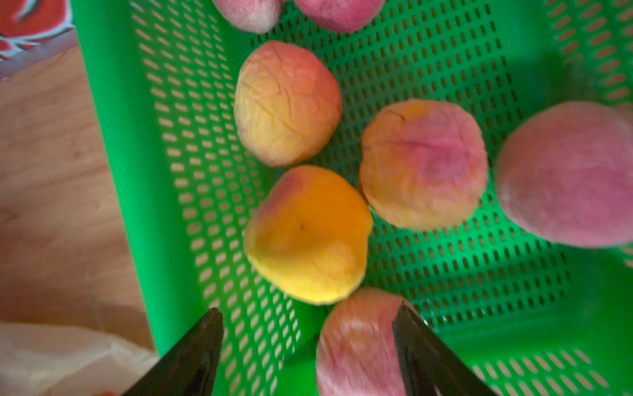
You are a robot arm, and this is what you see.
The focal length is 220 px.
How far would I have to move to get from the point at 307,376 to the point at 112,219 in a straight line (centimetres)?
That's roughly 22.0 cm.

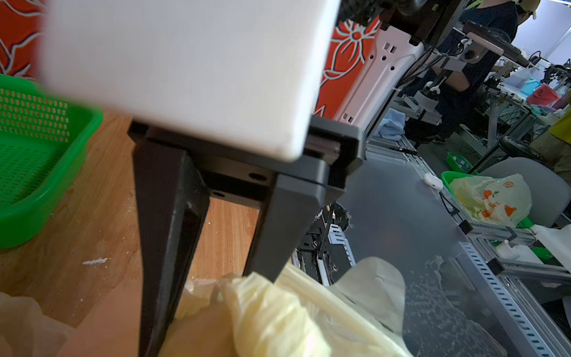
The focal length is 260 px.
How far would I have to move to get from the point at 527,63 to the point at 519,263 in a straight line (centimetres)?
That's roughly 42.5 cm.

